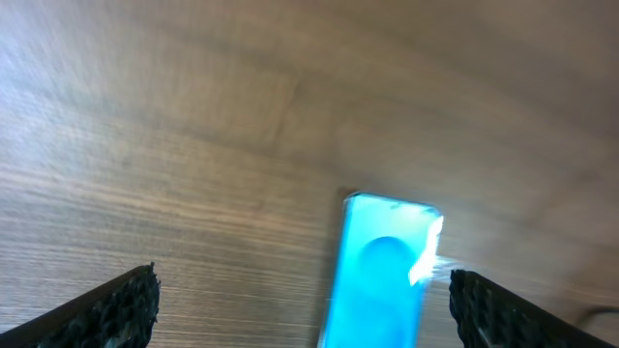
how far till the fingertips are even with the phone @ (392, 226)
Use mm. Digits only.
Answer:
101
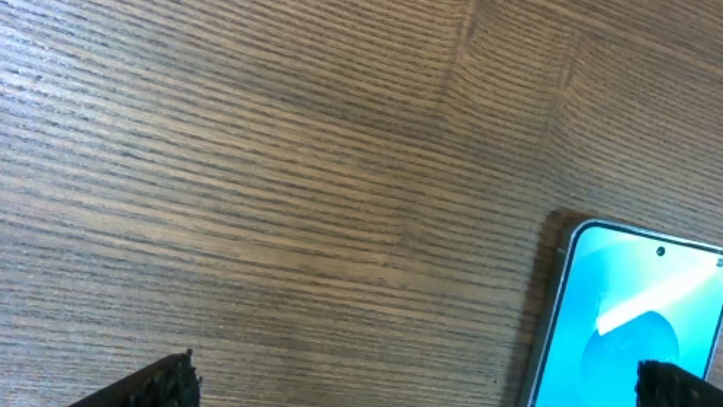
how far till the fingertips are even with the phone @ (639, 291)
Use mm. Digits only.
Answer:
61
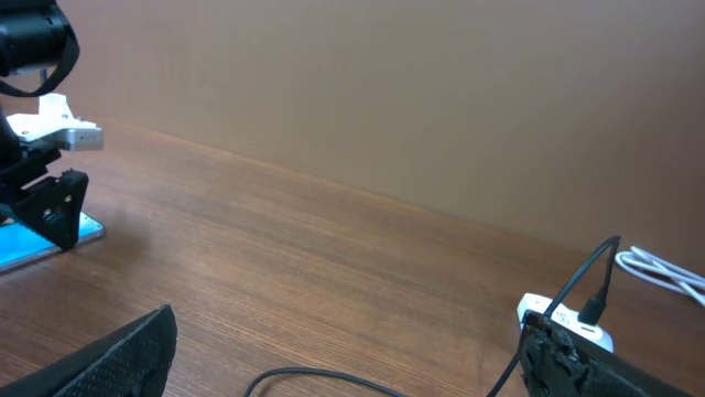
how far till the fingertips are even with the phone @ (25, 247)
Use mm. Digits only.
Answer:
219
